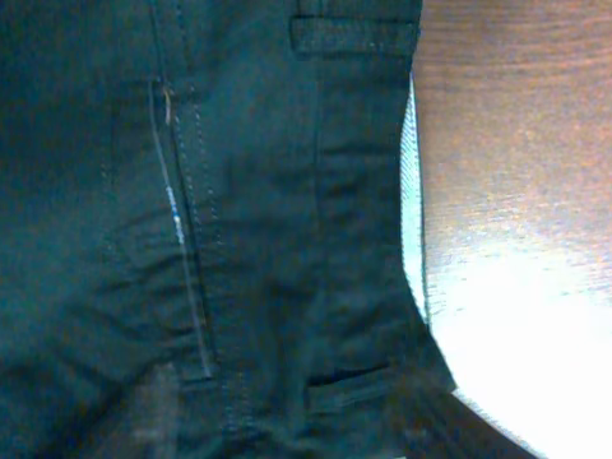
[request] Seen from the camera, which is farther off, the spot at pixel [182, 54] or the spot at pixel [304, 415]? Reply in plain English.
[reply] The spot at pixel [304, 415], by depth.
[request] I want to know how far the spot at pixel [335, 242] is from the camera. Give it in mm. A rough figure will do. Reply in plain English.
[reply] It's roughly 223 millimeters from the lens.
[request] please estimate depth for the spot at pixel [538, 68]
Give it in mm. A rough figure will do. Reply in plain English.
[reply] Close to 234 millimeters.
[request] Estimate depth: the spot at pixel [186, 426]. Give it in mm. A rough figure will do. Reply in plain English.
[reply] The camera is 216 millimeters from the spot at pixel [186, 426].
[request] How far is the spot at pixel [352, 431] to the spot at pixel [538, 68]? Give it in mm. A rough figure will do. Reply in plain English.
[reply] The distance is about 228 millimeters.
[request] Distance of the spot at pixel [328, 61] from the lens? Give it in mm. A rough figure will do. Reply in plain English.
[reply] Approximately 209 millimeters.
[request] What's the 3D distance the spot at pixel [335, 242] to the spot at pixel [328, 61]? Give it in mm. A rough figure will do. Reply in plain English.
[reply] approx 93 millimeters
